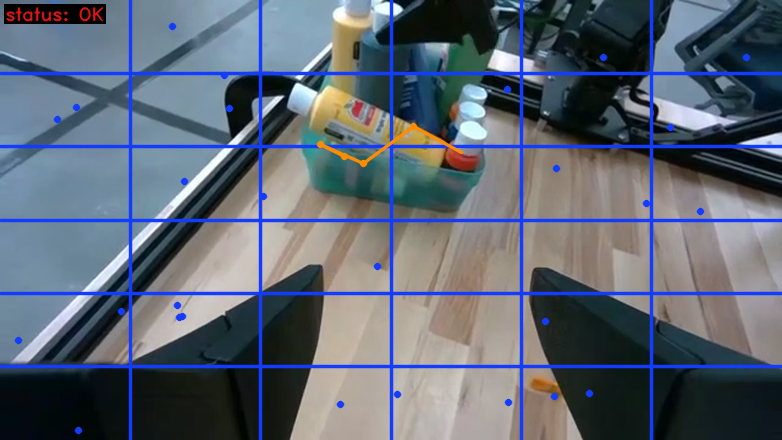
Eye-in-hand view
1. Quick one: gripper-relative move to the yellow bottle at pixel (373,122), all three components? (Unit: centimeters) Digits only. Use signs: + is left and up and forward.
(+3.0, +1.7, +28.6)
